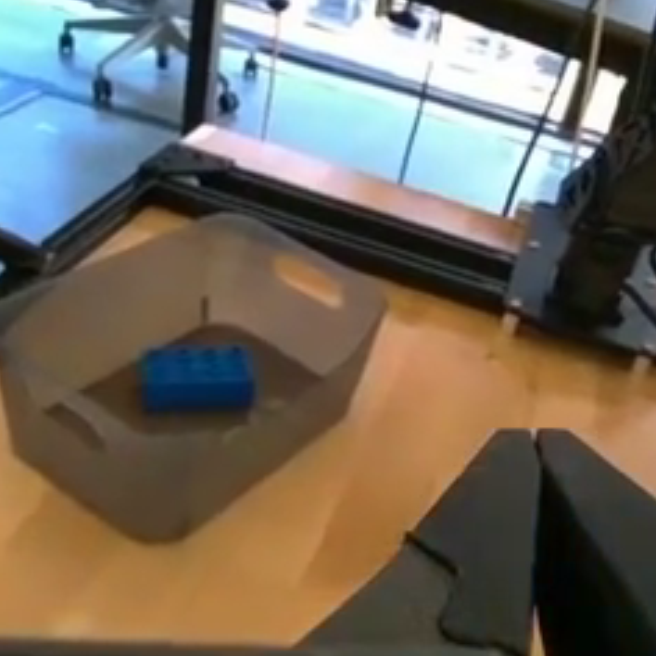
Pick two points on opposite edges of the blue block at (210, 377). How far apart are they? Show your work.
Real span ~ 6.8 cm
Edge pixels: (140, 381), (254, 376)
Apparent span = sqrt((254 - 140)**2 + (381 - 376)**2) = 114 px
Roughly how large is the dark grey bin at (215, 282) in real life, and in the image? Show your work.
Real span ~ 23.1 cm
Edge pixels: (13, 449), (382, 300)
Apparent span = sqrt((382 - 13)**2 + (449 - 300)**2) = 398 px
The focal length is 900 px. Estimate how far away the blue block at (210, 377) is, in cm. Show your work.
Distance = focal length * real span / apparent span = 900 * 6.8 / 114 = 53.7 cm
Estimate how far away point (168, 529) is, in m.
0.47
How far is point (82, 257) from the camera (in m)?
0.66
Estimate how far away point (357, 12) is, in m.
3.56
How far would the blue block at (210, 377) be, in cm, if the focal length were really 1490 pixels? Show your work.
Distance = focal length * real span / apparent span = 1490 * 6.8 / 114 = 88.9 cm
